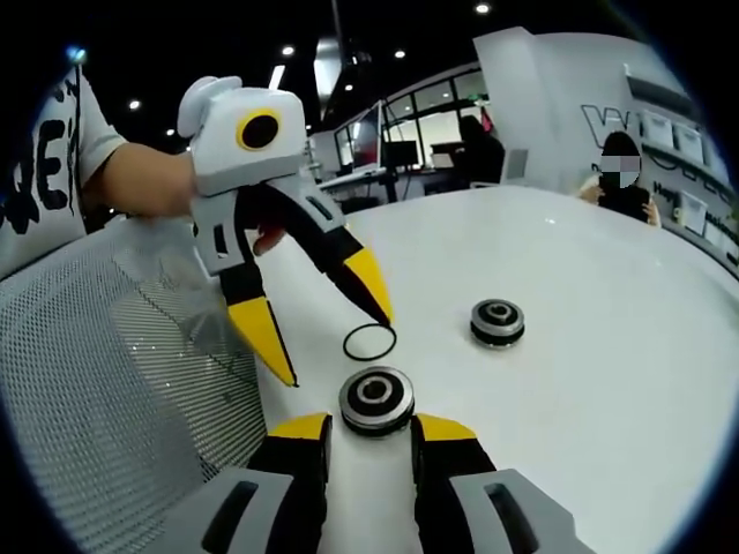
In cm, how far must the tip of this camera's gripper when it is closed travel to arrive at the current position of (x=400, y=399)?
1.3

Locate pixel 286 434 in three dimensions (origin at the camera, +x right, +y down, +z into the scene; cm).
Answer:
(-3.4, 5.6, 8.1)

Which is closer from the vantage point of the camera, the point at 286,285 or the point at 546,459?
the point at 546,459

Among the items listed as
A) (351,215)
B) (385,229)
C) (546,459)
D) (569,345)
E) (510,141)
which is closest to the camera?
(546,459)

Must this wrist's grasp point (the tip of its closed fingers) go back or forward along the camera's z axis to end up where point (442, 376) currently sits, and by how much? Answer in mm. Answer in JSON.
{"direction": "forward", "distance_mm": 23}

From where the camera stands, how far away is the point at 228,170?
4.48 inches

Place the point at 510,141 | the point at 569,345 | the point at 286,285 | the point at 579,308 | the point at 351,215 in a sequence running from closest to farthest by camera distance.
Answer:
the point at 569,345 < the point at 579,308 < the point at 286,285 < the point at 351,215 < the point at 510,141

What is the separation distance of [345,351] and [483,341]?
0.104 metres

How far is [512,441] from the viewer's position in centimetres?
9.7

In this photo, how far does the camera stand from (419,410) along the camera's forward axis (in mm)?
130

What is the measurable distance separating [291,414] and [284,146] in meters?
0.173

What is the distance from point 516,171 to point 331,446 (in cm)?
190.1

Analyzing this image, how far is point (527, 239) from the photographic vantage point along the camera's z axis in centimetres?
31.1

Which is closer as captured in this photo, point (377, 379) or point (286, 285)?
point (377, 379)

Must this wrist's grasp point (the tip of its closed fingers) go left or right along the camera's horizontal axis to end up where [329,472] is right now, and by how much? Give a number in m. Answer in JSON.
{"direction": "left", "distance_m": 0.027}

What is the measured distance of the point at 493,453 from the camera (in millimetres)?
95

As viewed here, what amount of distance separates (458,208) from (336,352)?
468 mm

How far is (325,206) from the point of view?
0.518 feet

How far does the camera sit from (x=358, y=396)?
12.5 centimetres

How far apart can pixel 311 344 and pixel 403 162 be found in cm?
224.5

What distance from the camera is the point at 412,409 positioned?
0.410 ft

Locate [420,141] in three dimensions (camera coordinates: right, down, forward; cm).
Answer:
(68.3, -213.8, 290.2)

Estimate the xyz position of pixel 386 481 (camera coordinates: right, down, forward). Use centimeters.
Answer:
(0.7, 9.4, 9.6)

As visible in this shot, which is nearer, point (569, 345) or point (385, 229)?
point (569, 345)

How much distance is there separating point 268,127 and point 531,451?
0.234 meters

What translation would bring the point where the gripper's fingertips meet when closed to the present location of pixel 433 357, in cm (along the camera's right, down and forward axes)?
(3.9, -1.7, 3.9)

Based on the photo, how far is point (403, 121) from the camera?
9.676 feet
